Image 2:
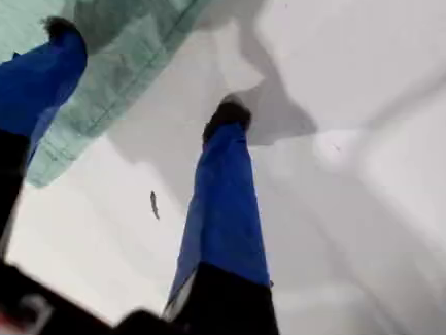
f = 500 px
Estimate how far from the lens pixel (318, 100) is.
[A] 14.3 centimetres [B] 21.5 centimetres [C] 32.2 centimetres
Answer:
[A]
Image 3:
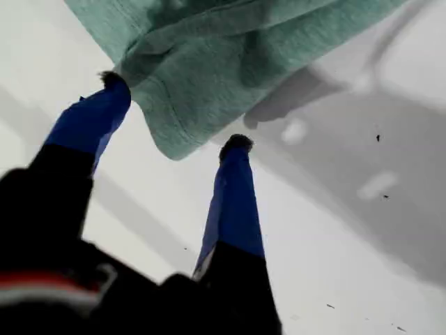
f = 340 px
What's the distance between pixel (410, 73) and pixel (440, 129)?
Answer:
2.2 centimetres.
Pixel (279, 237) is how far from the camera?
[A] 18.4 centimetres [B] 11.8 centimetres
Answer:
[A]
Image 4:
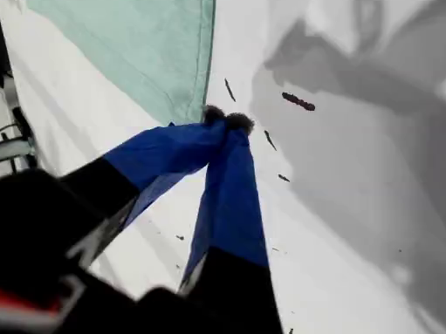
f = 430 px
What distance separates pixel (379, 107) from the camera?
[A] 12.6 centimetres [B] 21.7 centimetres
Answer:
[A]
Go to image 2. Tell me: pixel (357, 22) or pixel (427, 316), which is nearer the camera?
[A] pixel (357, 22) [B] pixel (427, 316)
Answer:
[A]
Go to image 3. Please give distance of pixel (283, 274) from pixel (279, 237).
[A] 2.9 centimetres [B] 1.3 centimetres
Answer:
[A]
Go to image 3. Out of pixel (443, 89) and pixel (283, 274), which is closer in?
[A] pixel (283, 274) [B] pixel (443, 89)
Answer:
[B]
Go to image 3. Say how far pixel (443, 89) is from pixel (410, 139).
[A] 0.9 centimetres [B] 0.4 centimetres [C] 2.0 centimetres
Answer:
[C]
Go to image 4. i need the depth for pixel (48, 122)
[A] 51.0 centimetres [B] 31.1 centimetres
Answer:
[A]
